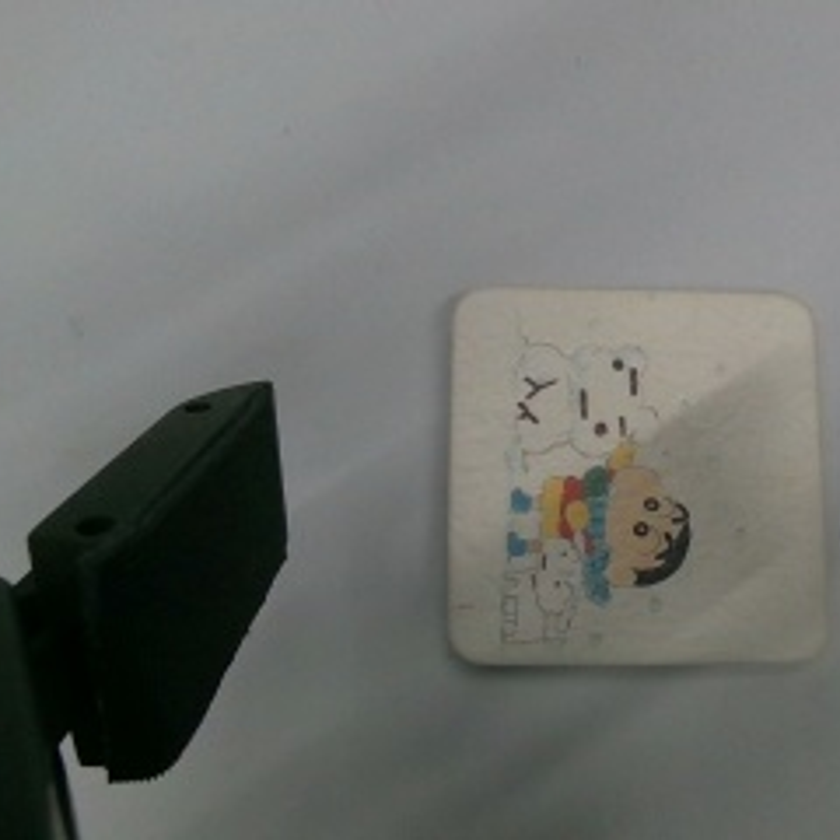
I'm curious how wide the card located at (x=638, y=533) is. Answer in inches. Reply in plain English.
I'd estimate 2.3 inches.
